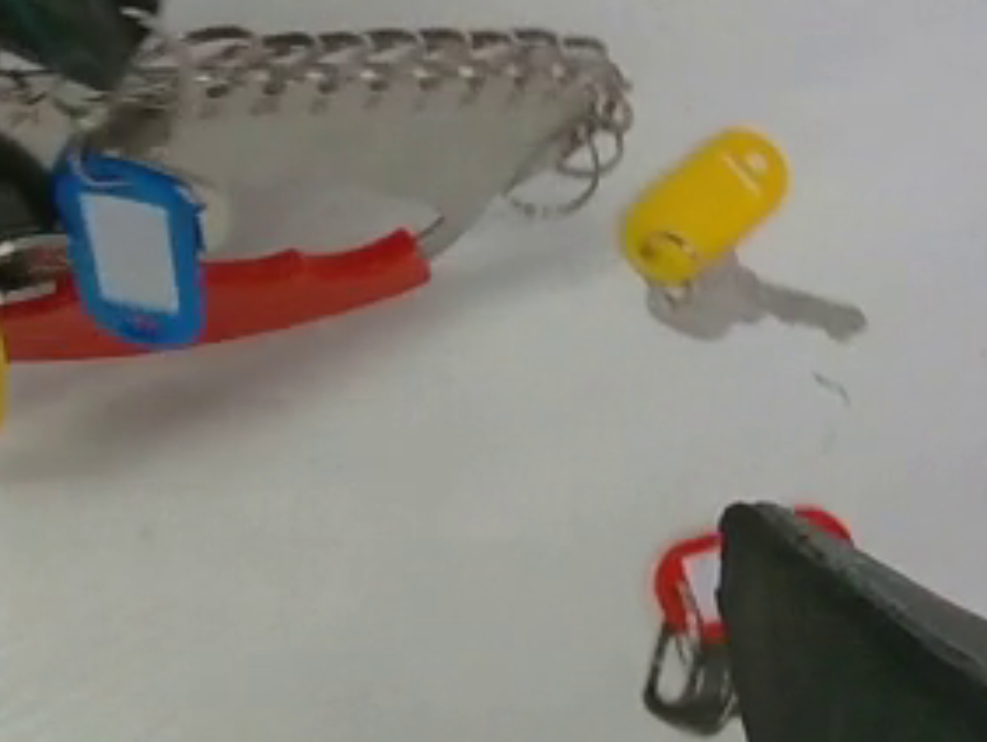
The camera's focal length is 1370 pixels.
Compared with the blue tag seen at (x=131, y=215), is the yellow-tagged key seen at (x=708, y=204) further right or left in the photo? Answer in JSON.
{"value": "right"}
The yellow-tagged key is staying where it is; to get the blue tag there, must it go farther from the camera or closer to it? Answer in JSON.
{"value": "farther"}
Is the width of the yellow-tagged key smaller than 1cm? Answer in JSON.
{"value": false}
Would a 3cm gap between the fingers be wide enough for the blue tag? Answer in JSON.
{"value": true}
